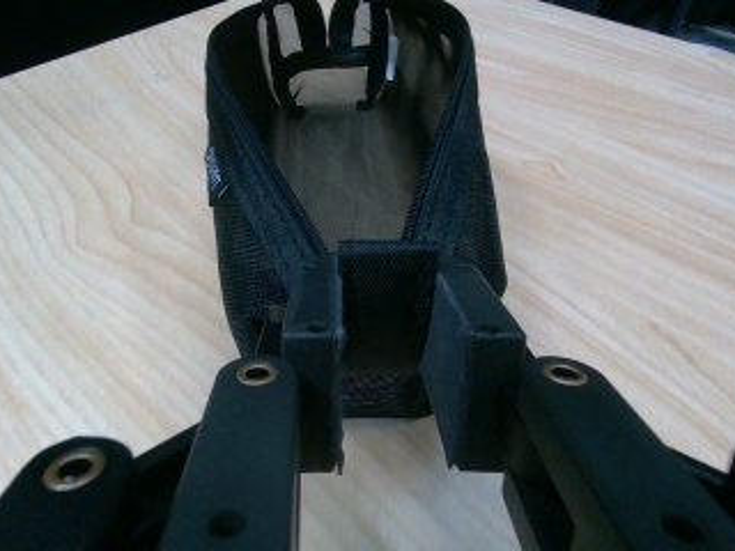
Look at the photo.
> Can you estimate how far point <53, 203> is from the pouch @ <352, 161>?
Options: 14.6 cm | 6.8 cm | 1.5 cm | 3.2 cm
14.6 cm
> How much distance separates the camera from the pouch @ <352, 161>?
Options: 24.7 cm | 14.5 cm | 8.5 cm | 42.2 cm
24.7 cm
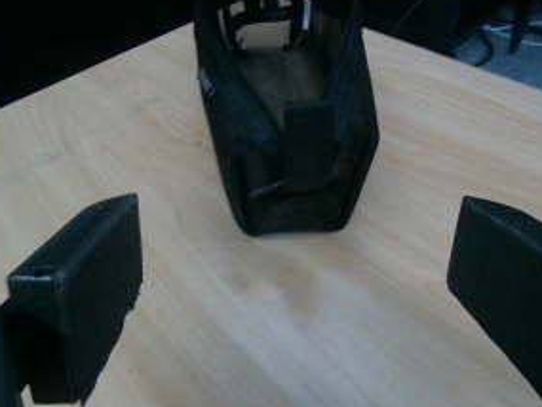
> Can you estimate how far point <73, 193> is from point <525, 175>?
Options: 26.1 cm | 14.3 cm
26.1 cm
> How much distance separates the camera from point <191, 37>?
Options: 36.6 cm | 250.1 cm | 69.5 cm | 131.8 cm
36.6 cm
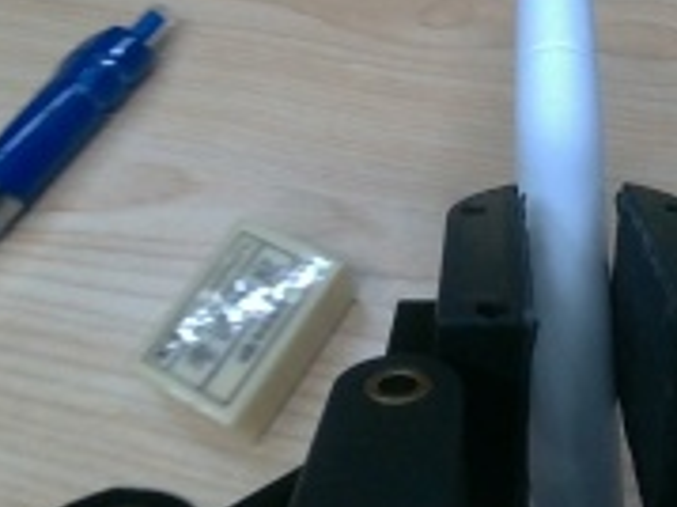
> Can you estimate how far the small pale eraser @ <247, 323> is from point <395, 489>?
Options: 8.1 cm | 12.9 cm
8.1 cm
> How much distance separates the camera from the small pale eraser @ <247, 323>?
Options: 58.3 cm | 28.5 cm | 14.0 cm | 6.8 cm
14.0 cm
